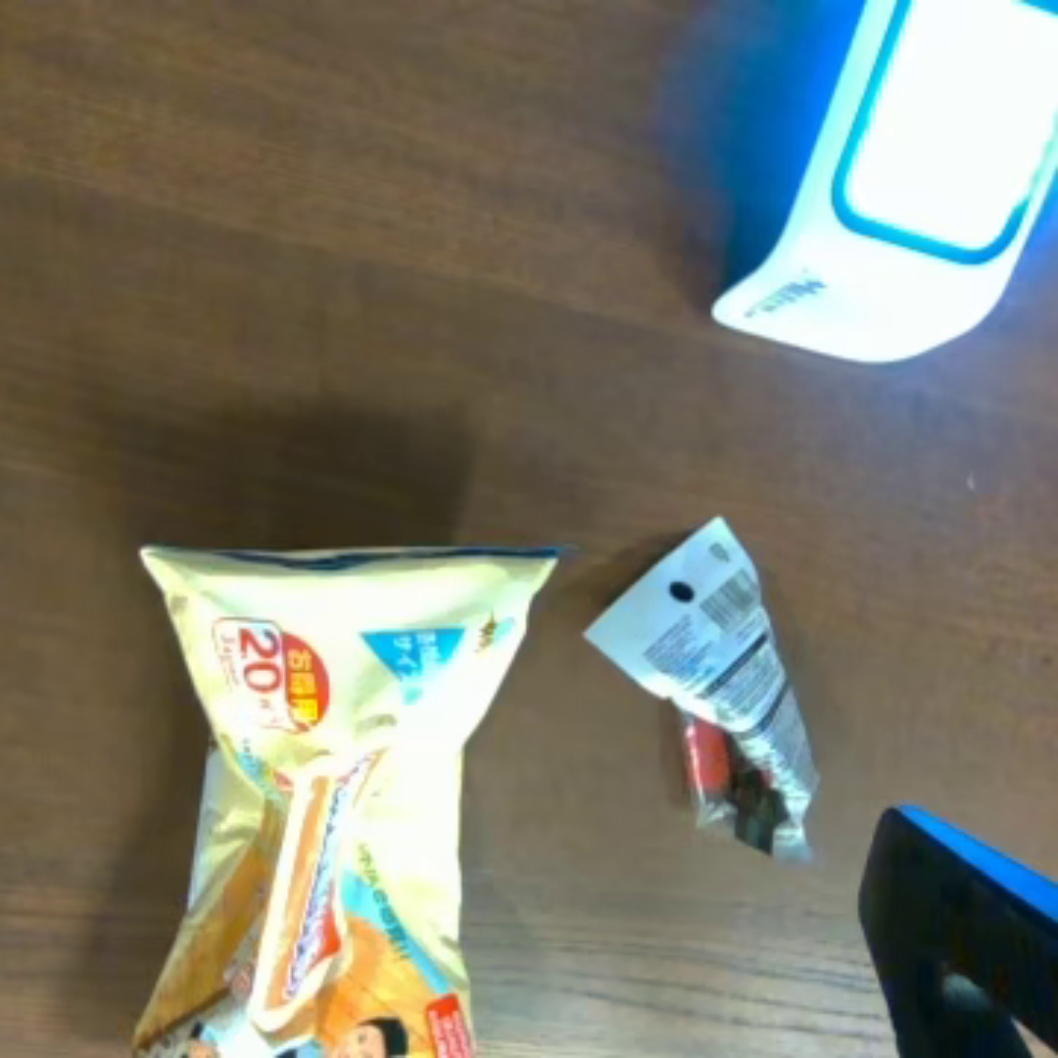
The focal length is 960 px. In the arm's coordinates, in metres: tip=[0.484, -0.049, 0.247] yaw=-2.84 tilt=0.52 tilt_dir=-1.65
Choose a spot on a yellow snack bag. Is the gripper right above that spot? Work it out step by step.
Yellow snack bag: pixel (351, 645)
Spot straight below the gripper: (266, 662)
Offset right in the image ≈ 0.025 m
Offset up in the image ≈ 0.004 m
Image right, in the arm's axes = (cos(yaw), sin(yaw)) = (cos(-2.84), sin(-2.84)) = (-0.955, -0.297)
Image up, in the arm's axes = (-sin(yaw), cos(yaw)) = (0.297, -0.955)
Move = offset right · image right + offset up · image up = 0.025 · (-0.955, -0.297) + 0.004 · (0.297, -0.955) = (-0.023, -0.011) m
Goal = tip + move = (0.484, -0.049) + (-0.023, -0.011) = (0.461, -0.060) m
Length of the move = √((-0.023)² + (-0.011)²) = 0.025 m
Lined up (within 0.02 m)? 0.025 ≥ 0.02, so no
